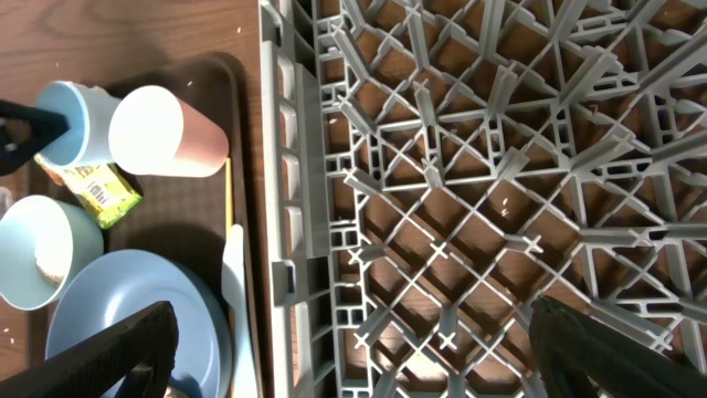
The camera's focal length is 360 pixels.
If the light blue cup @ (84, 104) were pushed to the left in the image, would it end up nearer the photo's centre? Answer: no
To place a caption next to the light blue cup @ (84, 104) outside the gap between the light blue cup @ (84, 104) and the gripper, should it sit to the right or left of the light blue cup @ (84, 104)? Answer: left
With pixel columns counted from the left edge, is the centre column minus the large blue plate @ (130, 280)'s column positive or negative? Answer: positive
